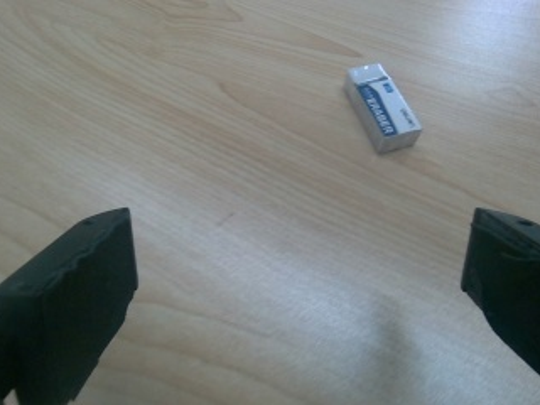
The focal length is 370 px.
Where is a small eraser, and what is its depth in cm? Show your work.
Location: (392, 124)
Edge pixels: (359, 119), (402, 96)
Apparent span = √((402 − 359)² + (119 − 96)²) = 49 px
True span ≈ 2.1 cm
Depth = focal length × true span ÷ apparent span = 370 × 2.1 ÷ 49 = 15.9 cm
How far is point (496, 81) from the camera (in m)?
0.180
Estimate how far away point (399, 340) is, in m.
0.124
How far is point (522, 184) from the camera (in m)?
0.151
